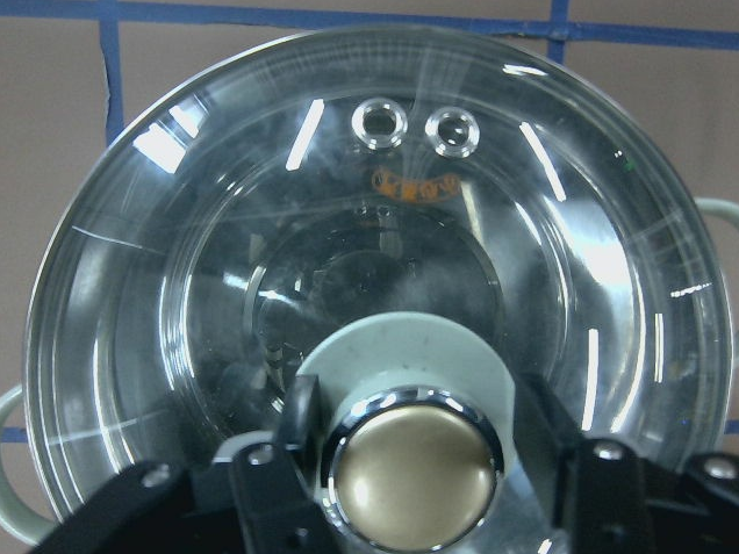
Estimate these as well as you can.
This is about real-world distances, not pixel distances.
What distance separates pixel (345, 207) from pixel (327, 430)? A rough figure will do.
=> 9cm
What's the camera depth reading for pixel (36, 159)? A rough figure will do.
=> 29cm
Under 50cm from the camera, pixel (20, 317)?
=> yes
Camera distance of pixel (679, 137)? A rough figure will do.
=> 31cm
Tell me the distance between the camera and pixel (724, 35). A rough figure will do.
=> 30cm
From this vantage point, how far off is pixel (327, 430)? A rough figure will do.
=> 14cm
Distance of pixel (422, 106) relative to pixel (36, 159)? A rough figure will do.
=> 23cm
What's the distance from my viewpoint to pixel (422, 106)? A rough figure will do.
=> 18cm
